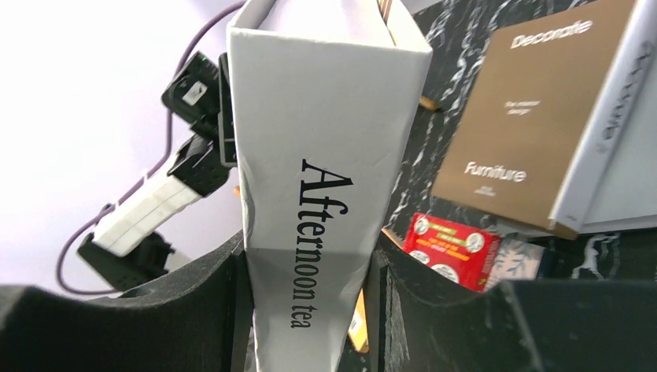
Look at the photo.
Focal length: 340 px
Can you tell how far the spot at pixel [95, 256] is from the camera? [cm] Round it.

48 cm.

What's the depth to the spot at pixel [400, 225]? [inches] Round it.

23 in.

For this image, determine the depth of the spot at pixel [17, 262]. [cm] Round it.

78 cm.

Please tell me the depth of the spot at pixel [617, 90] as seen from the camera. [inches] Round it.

11 in.

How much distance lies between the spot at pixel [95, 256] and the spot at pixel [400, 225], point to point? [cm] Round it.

47 cm.

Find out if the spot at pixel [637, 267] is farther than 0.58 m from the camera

No.

